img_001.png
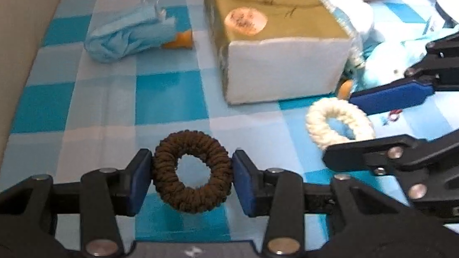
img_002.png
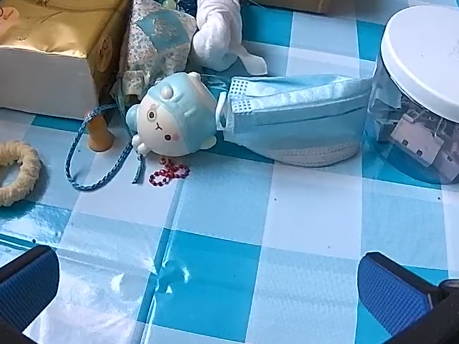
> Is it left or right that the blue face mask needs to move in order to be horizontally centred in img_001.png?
right
